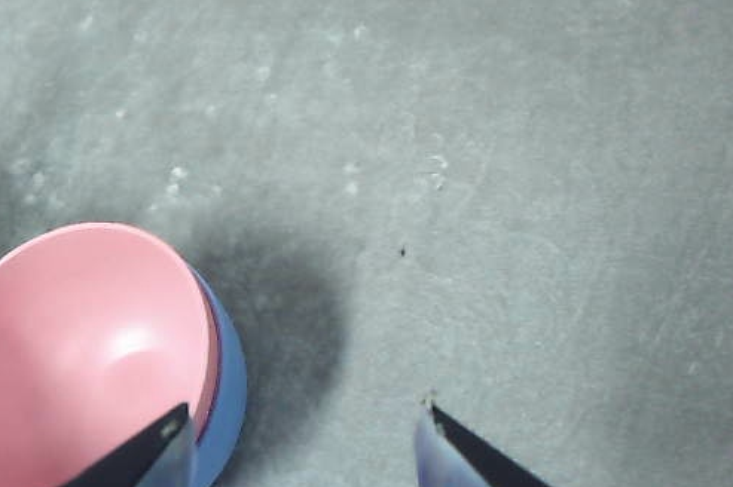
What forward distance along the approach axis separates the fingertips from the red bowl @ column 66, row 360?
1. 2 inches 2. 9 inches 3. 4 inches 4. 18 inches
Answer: 2.
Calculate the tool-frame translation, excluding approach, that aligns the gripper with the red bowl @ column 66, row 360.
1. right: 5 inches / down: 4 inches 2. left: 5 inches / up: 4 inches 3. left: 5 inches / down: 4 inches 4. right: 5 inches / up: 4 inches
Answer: 3.
